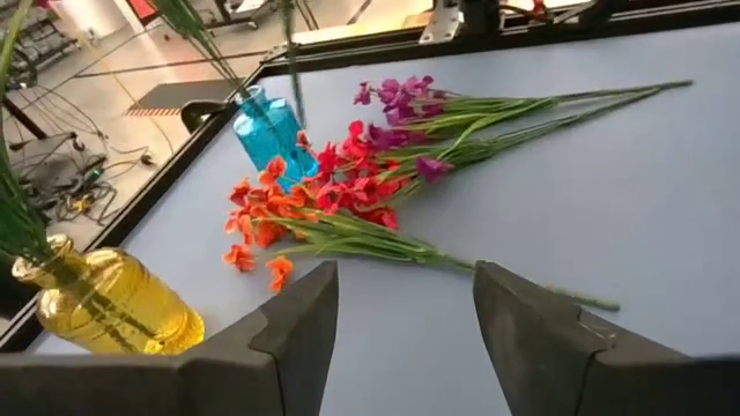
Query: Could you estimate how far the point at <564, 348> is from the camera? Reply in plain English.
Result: Looks like 6.3 centimetres.
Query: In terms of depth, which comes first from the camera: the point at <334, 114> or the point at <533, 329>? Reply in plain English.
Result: That's the point at <533, 329>.
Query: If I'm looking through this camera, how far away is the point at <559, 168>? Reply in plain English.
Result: Close to 33.3 centimetres.
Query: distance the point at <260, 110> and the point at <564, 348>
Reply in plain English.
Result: approx 35.6 centimetres
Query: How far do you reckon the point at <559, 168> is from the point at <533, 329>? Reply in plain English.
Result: It's about 29.9 centimetres.
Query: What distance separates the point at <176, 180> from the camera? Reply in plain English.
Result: Its depth is about 49.1 centimetres.
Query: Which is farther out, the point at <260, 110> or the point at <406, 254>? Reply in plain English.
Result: The point at <260, 110> lies farther out.
